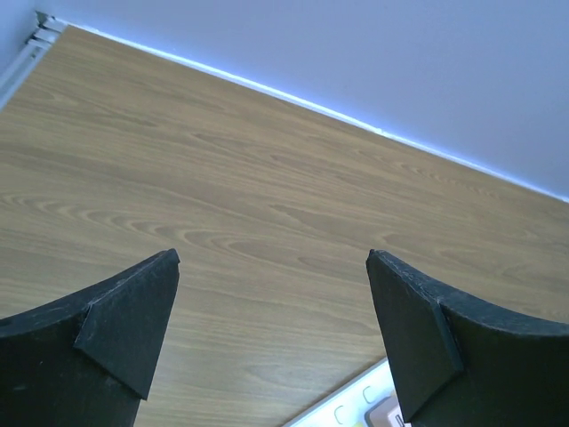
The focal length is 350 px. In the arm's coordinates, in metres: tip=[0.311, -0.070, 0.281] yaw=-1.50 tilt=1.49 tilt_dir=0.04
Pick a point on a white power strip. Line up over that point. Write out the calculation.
White power strip: at (344, 408)
Going straight down, the gripper lands at: (191, 370)
Gap right in the image ≈ 0.160 m
Gap up in the image ≈ -0.033 m
Image right, in the arm's axes = (cos(yaw), sin(yaw)) = (cos(-1.50), sin(-1.50)) = (0.071, -0.997)
Image up, in the arm's axes = (-sin(yaw), cos(yaw)) = (0.997, 0.071)
Move = gap right × image right + gap up × image up = 0.160 × (0.071, -0.997) + (-0.033) × (0.997, 0.071) = (-0.022, -0.162) m
New position = tip + move = (0.311, -0.070) + (-0.022, -0.162) = (0.289, -0.232) m
Distance to move = √((-0.022)² + (-0.162)²) = 0.163 m
Already lined up (within 0.02 m)? 0.163 ≥ 0.02, so no
